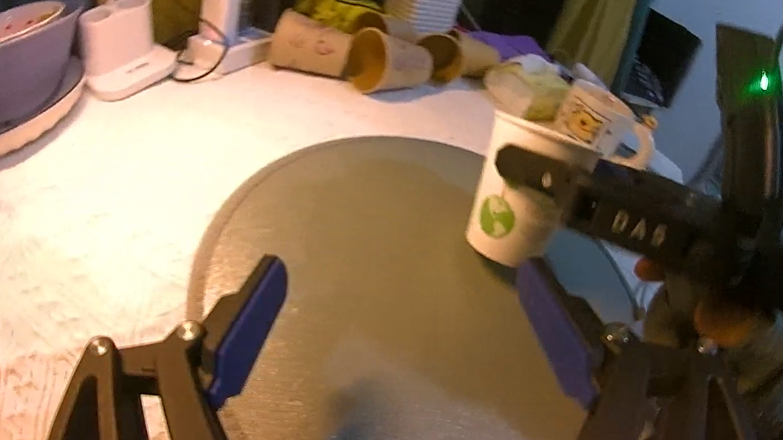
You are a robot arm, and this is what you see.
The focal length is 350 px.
Q1. How much does the paper cup located at (381,62) measure along its longest side?
A1. 0.099 m

Q2. Let me know whether the paper cup located at (381,62) exceeds 0.031 m in width.
A2. Yes

